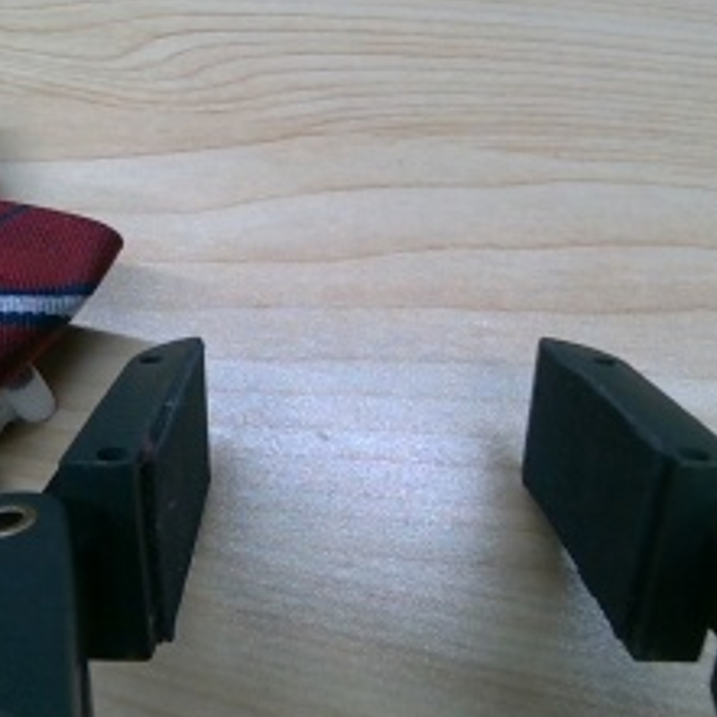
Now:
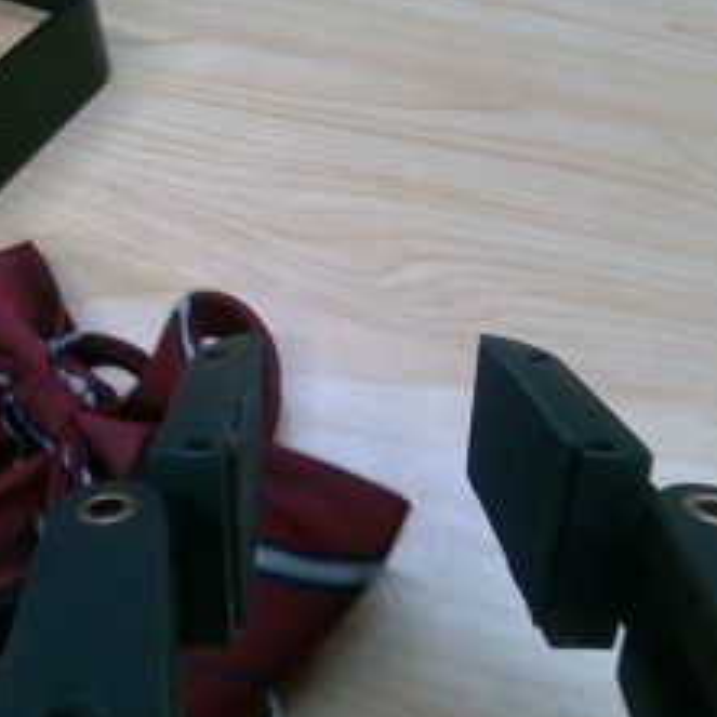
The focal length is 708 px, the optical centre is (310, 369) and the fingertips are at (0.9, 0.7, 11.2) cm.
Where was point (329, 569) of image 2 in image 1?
[9, 300]
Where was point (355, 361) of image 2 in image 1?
[88, 142]
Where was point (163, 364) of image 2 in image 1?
out of view
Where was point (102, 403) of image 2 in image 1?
out of view
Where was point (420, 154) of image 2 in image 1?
out of view
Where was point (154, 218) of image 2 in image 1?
out of view
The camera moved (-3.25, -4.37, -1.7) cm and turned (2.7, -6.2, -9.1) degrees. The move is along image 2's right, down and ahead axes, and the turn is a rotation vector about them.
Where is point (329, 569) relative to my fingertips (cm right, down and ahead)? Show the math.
Match in image 1: (9, 300)
Lens distortion: small
With the camera's turn undone = (9, 300) rotated by (-2.7, 6.2, 9.1) degrees = (108, 297)
Shift in y = 297 - 569 = -272 px
Pixels from centre = 297 - 369 = -72 px
Depth = (focal length × move down - pixels from centre × move ahead) / shift = (708 × (-4.37) - (-72) × (-1.7)) / (-272) = (-3093.96 - 122.4) / (-272) = -3216.36 / (-272) = 11.8 cm
Right of the camera = (x - centre x) × depth / focal length = (329 - 310) × 11.8 / 708 = 0.3 cm
Down from the camera = (y - centre y) × depth / focal length = (569 - 369) × 11.8 / 708 = 3.3 cm
Offset = (right, down, depth) - fingertips = (0.3, 3.3, 11.8) - (0.9, 0.7, 11.2) = (-0.6, 2.6, 0.6) cm
Would closing now pinch that exact spot? no
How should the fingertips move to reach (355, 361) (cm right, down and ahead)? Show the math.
Match in image 1: (88, 142)
Lens distortion: small
With the camera's turn undone = (88, 142) rotated by (-2.7, 6.2, 9.1) degrees = (206, 158)
Shift in y = 158 - 361 = -203 px
Pixels from centre = 158 - 369 = -211 px
Depth = (focal length × move down - pixels from centre × move ahead) / shift = (708 × (-4.37) - (-211) × (-1.7)) / (-203) = (-3093.96 - 358.7) / (-203) = -3452.66 / (-203) = 17.0 cm
Right of the camera = (x - centre x) × depth / focal length = (355 - 310) × 17.0 / 708 = 1.1 cm
Down from the camera = (y - centre y) × depth / focal length = (361 - 369) × 17.0 / 708 = -0.2 cm
Offset = (right, down, depth) - fingertips = (1.1, -0.2, 17.0) - (0.9, 0.7, 11.2) = (0.2, -0.9, 5.8) cm
Would closing now pinch that exact spot? no
